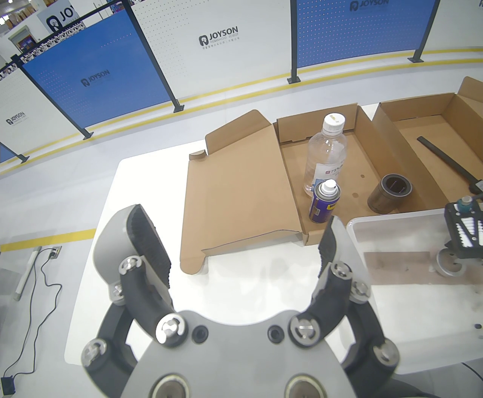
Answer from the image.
Input: To grasp the spray can @ (325, 201), what opening width is needed? Reply in plain English.
Output: The real-world width of the spray can @ (325, 201) is close to 4.0 cm.
Input: Quick one: depth of the spray can @ (325, 201)? Reply in plain English.
Output: The spray can @ (325, 201) lies at roughly 30.7 cm from the camera.
Input: i need the depth for the dark cylinder @ (391, 192)
Reply in plain English.
Output: The dark cylinder @ (391, 192) is at a depth of 30.8 cm.
